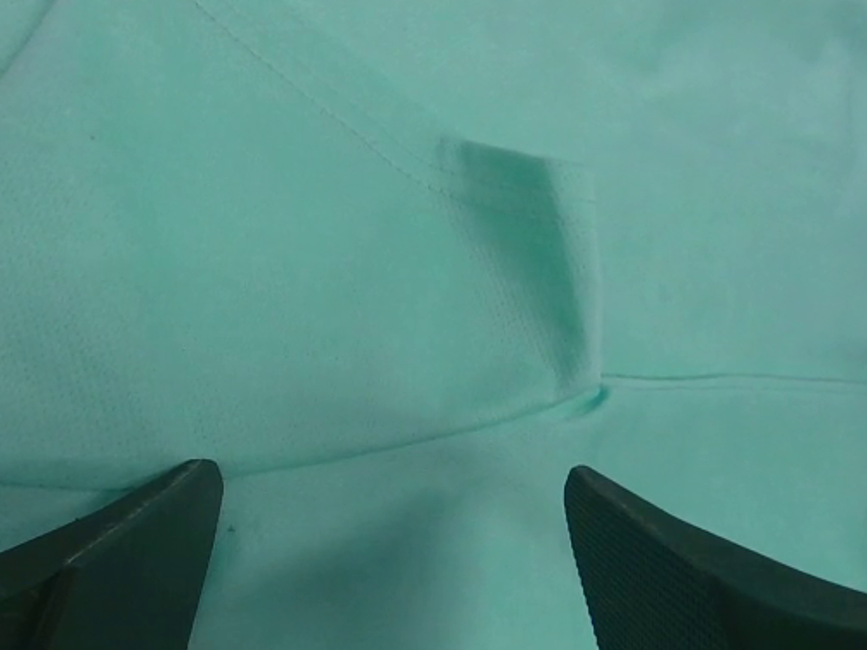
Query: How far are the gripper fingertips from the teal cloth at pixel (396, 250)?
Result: Approximately 0.06 meters.
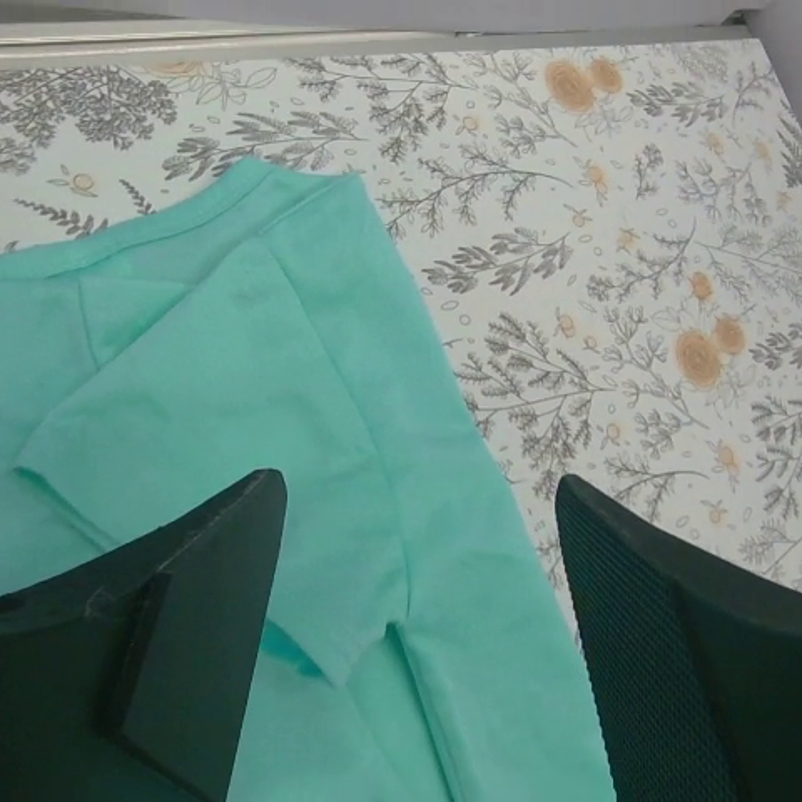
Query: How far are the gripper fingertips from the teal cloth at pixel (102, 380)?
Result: Approximately 0.18 meters.
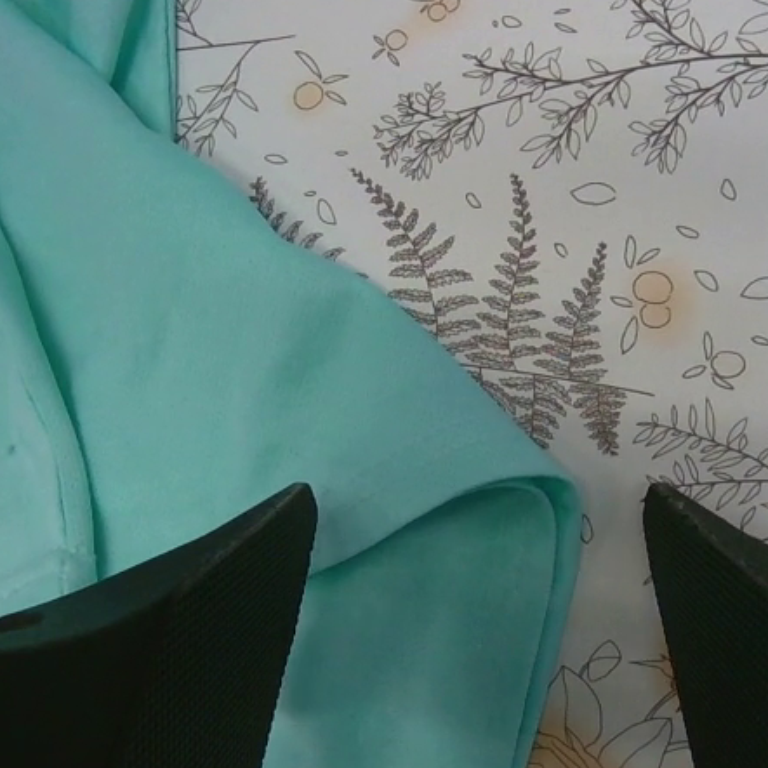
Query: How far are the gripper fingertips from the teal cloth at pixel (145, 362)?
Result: Approximately 0.09 meters.
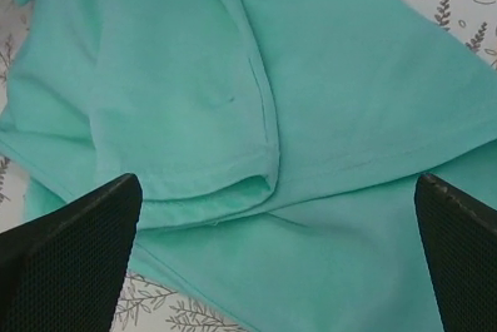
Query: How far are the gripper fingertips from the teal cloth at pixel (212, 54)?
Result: Approximately 0.12 meters.
